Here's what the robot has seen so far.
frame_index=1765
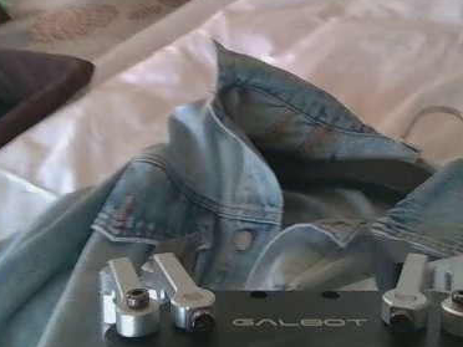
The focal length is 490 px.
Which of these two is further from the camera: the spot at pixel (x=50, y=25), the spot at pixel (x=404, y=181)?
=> spot at pixel (x=50, y=25)
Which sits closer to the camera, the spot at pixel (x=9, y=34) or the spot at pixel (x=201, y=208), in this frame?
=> spot at pixel (x=201, y=208)
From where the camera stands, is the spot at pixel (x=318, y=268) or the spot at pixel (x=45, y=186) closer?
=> spot at pixel (x=318, y=268)
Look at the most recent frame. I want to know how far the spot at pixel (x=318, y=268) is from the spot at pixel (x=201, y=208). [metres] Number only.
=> 0.13
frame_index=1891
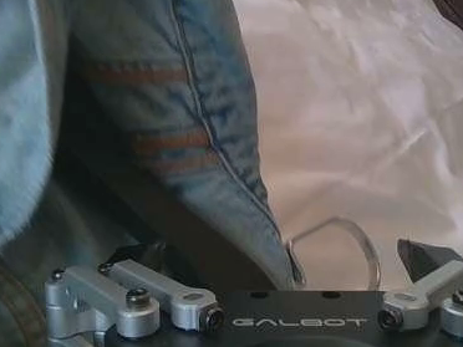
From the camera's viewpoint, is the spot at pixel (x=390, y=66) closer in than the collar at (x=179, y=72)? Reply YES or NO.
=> NO
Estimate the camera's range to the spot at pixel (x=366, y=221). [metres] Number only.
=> 0.39
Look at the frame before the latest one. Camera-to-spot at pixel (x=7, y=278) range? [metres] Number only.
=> 0.38
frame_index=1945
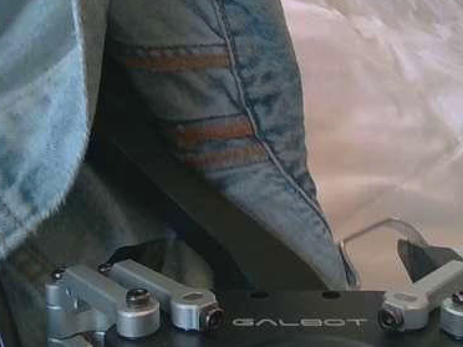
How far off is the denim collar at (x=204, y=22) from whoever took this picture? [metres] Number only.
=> 0.21
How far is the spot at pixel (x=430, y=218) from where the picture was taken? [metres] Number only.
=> 0.38
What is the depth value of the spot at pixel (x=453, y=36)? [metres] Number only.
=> 0.88
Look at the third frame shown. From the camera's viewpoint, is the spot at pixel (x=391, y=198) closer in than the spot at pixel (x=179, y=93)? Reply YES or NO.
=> NO
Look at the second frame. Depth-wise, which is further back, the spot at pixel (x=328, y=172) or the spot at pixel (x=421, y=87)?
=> spot at pixel (x=421, y=87)
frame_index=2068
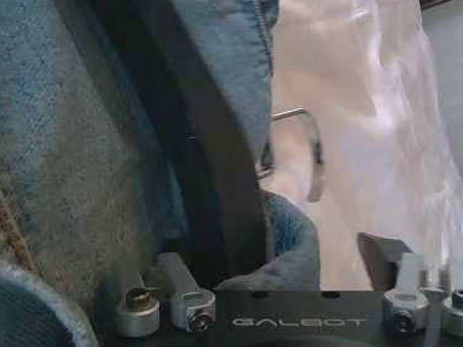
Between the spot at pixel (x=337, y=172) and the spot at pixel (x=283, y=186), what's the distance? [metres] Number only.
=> 0.09
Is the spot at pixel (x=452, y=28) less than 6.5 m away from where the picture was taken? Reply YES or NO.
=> YES
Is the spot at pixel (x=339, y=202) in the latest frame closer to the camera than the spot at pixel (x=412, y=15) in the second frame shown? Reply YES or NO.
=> YES
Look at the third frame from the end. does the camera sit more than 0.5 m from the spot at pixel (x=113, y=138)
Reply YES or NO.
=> NO
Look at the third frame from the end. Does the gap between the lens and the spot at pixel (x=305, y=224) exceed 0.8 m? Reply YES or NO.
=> NO
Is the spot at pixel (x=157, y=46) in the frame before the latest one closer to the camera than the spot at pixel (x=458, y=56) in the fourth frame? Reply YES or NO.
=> YES
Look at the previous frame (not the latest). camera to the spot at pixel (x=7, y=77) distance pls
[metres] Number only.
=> 0.17
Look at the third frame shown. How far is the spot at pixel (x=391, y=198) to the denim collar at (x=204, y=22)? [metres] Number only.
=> 0.22
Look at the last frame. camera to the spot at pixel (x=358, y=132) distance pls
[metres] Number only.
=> 0.40
